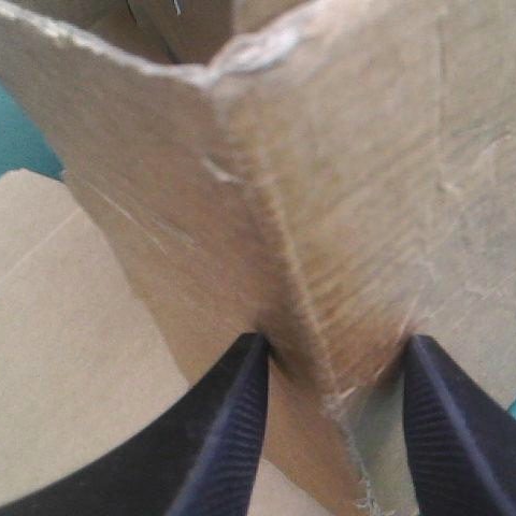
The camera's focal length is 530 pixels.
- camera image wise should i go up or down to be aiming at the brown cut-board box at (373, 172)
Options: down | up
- up
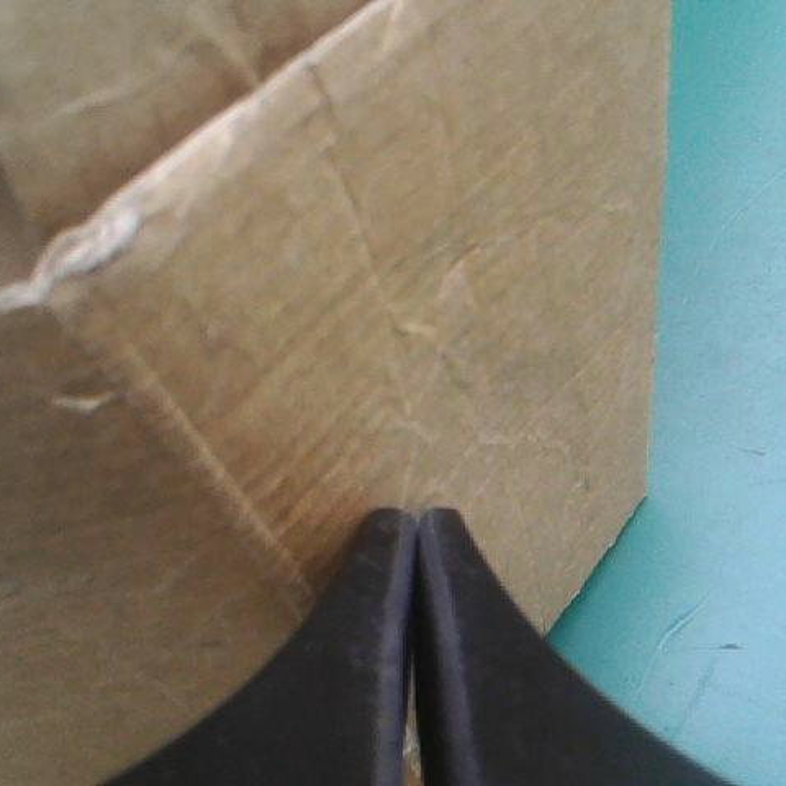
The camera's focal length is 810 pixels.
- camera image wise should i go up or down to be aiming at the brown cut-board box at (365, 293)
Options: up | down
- up
